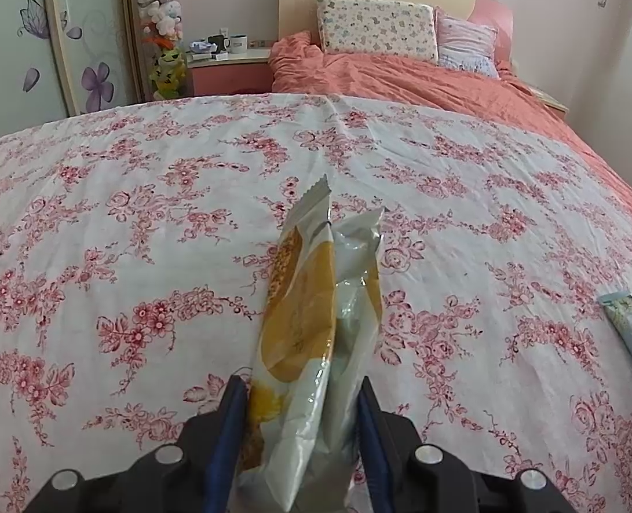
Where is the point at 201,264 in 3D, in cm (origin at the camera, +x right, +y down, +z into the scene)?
(-5.6, 0.3, 16.8)

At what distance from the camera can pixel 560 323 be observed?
0.160m

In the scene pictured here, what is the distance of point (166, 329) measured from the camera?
139 millimetres

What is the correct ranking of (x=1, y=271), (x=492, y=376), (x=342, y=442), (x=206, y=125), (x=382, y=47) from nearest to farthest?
(x=342, y=442) → (x=492, y=376) → (x=1, y=271) → (x=206, y=125) → (x=382, y=47)

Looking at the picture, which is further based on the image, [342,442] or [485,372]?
[485,372]

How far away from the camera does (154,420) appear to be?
111 millimetres

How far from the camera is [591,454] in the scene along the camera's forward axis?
0.348 feet

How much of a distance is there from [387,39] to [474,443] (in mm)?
2016

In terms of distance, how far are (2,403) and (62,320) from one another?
0.051m

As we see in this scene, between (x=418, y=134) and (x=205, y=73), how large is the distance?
1.705 metres

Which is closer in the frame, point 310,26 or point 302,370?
point 302,370

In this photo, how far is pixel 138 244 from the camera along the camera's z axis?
0.579 feet

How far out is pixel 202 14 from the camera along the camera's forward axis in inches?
65.14

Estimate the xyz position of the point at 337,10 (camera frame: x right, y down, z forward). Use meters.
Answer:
(0.127, -1.338, 1.579)

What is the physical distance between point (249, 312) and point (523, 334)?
0.436 ft

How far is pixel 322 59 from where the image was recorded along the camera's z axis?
147.1 centimetres

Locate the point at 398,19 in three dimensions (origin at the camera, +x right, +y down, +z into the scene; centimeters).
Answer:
(46.3, -133.2, 162.5)

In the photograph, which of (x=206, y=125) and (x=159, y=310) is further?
(x=206, y=125)

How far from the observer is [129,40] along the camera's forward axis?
1.607m

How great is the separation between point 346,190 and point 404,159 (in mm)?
72

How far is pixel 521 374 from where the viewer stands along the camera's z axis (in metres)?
0.136

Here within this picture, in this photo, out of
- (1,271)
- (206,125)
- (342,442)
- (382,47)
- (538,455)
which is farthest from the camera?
(382,47)

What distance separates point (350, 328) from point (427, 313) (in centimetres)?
6.4
